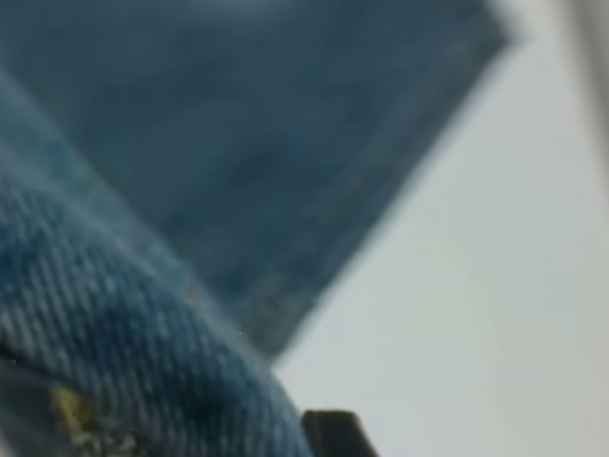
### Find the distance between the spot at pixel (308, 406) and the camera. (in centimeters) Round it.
37

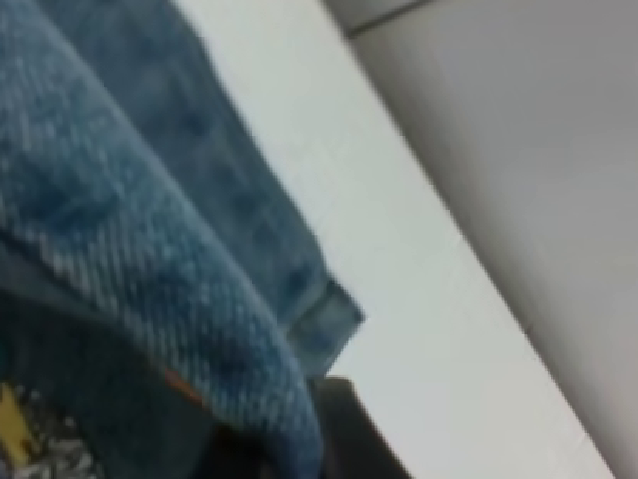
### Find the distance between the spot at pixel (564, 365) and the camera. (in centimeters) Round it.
37

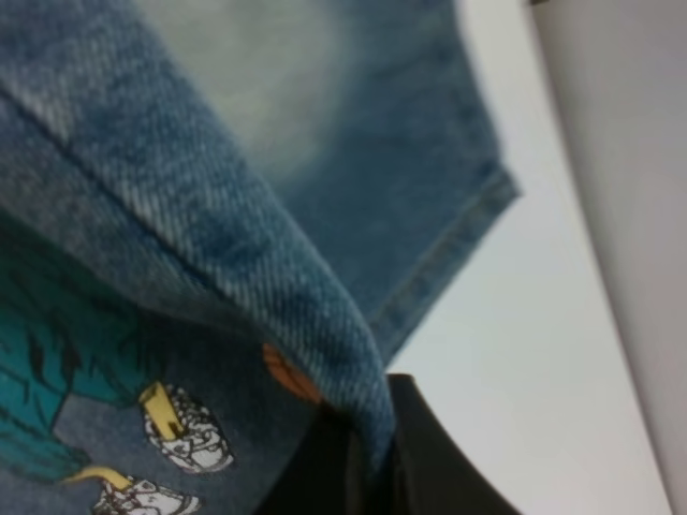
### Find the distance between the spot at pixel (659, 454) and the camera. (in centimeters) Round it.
46

